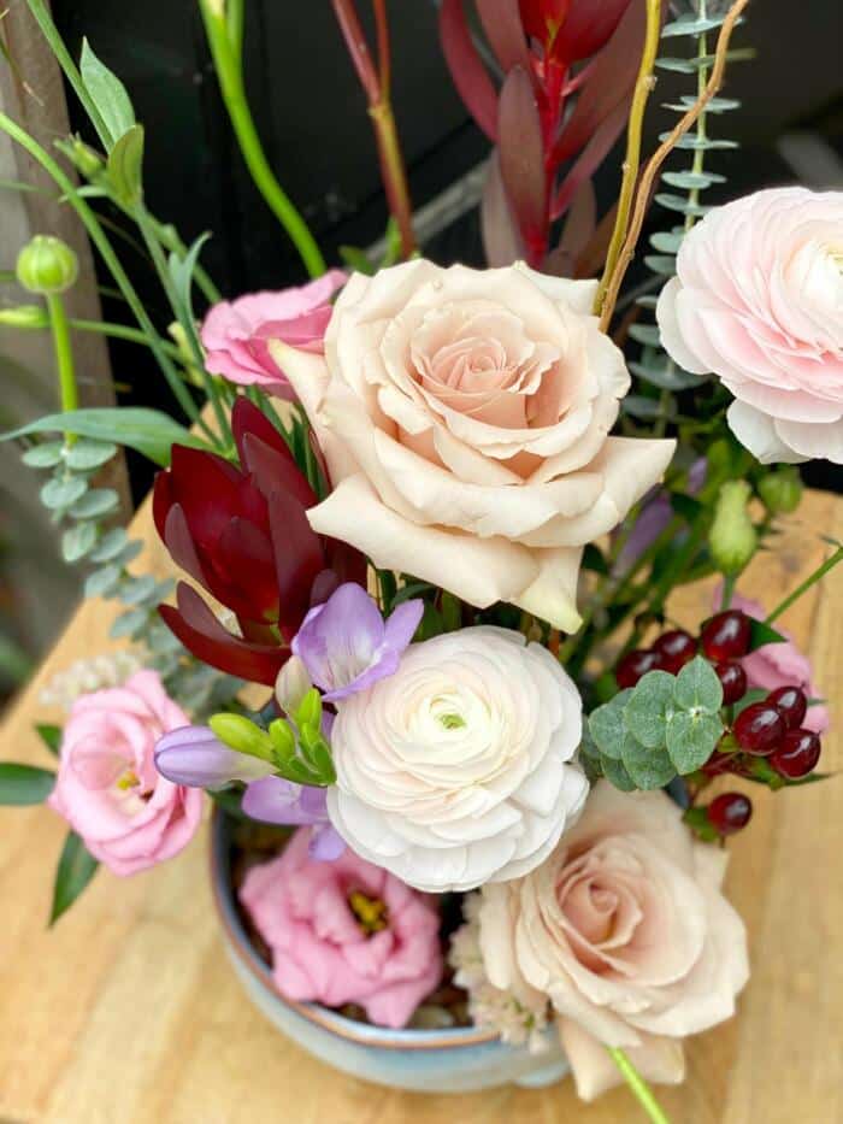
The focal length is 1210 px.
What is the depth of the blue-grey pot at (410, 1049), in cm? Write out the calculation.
Edges: (210, 834), (565, 1077)
Actual span ≈ 16.2 cm
Span in the image = sqrt((565 - 210)^2 + (1077 - 834)^2) = 430 px
Distance from the camera = focal length * actual span / span in the image = 1210 * 16.2 / 430 = 45.6 cm
